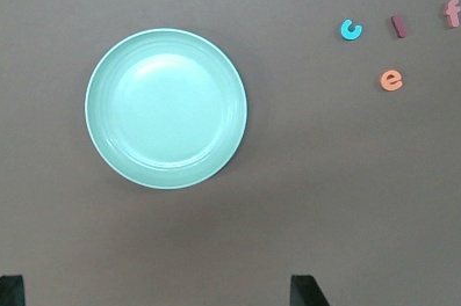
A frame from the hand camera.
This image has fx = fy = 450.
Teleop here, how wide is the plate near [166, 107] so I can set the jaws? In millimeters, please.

197 mm

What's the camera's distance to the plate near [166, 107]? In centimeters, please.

56.7 cm

